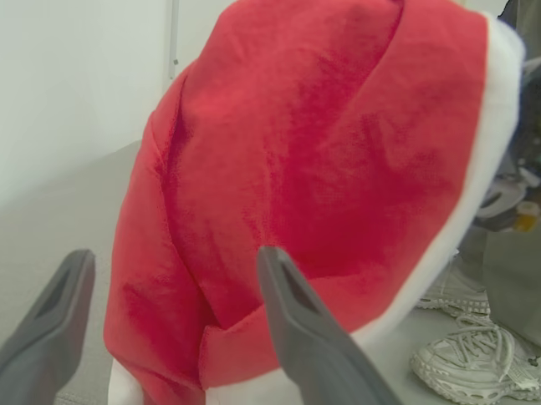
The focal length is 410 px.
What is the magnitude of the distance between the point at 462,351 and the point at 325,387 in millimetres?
926

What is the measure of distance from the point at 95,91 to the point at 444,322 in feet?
3.789

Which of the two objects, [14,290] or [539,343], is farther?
[539,343]

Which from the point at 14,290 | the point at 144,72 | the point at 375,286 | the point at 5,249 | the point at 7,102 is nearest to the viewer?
the point at 375,286

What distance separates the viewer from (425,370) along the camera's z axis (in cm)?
86.8

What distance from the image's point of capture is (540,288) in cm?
76.7

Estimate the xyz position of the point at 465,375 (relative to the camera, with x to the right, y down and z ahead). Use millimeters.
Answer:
(377, 340, 849)

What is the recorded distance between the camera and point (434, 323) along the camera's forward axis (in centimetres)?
110.8

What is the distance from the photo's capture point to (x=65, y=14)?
940 mm

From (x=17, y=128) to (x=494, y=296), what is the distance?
103.2 cm

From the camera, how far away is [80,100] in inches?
42.36

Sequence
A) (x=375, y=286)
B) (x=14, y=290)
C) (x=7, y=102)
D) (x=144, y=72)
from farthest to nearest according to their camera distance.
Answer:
(x=144, y=72), (x=7, y=102), (x=14, y=290), (x=375, y=286)

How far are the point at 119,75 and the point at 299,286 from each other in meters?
1.389

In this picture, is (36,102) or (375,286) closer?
(375,286)

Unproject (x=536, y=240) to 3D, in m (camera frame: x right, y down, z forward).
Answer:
(0.430, 0.065, 0.747)

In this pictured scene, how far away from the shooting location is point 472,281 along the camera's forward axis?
1078 mm

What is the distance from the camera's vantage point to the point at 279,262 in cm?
10.1

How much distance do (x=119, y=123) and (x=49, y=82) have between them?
457mm

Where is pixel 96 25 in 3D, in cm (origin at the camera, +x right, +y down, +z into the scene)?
(-48.4, -50.7, 110.2)

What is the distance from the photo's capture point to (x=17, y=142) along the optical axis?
832 millimetres

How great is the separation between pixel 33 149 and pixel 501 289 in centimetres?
102.8

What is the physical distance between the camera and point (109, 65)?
1.223 m

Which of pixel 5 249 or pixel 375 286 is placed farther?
pixel 5 249
